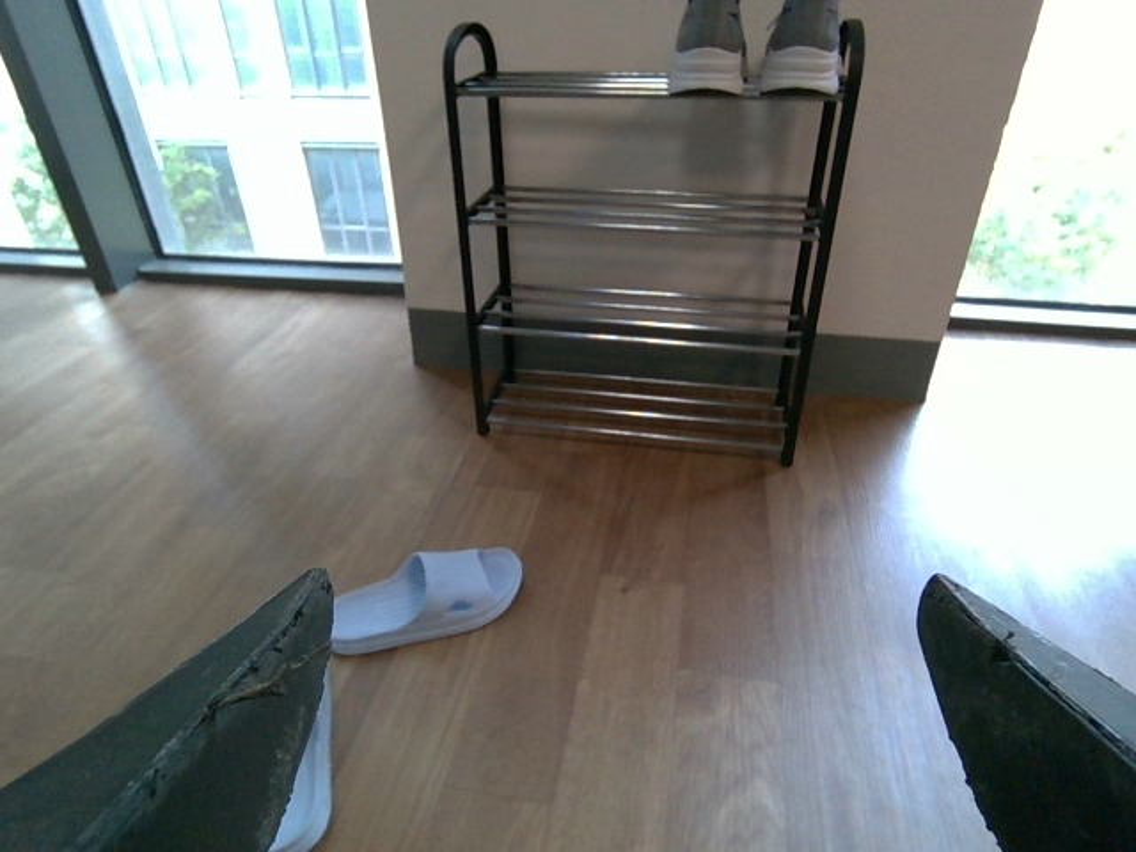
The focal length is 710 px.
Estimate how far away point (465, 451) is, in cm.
107.4
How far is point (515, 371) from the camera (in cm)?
128.7
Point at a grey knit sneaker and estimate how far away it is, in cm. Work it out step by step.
Pixel: (712, 39)
Opposite edges: (677, 47), (744, 47)
Span in the image = 744 - 677 = 67 px
Physical span ≈ 7.5 cm
Distance from the camera = focal length · physical span / span in the image = 710 · 7.5 / 67 = 79.5 cm
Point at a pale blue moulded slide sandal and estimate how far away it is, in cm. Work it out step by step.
Pixel: (448, 593)
Opposite edges: (415, 553), (433, 638)
Span in the image = √((433 - 415)² + (638 - 553)²) = 87 px
Physical span ≈ 10.2 cm
Distance from the camera = focal length · physical span / span in the image = 710 · 10.2 / 87 = 83.2 cm
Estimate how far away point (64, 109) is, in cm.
144.5
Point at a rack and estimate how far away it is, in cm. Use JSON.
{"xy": [719, 416], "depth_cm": 115.8}
